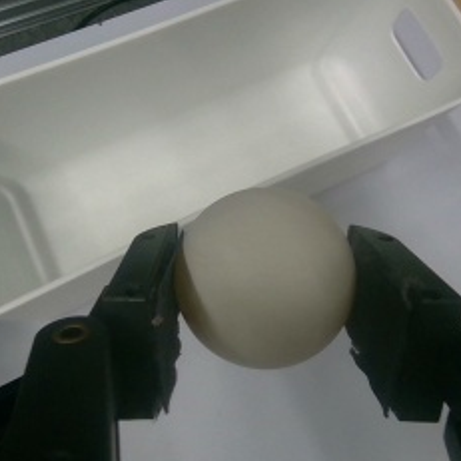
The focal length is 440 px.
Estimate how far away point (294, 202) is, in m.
0.099
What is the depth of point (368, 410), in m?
0.263
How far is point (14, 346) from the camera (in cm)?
25.8
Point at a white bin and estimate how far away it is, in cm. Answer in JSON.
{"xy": [86, 152], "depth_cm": 28.1}
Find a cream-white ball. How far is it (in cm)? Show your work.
Location: (264, 262)
Edges: (265, 188), (265, 368)
Size in pixels = 368 - 188 = 180 px
True size ≈ 4.0 cm
Depth = focal length × true size / size in pixels = 440 × 4.0 / 180 = 9.8 cm
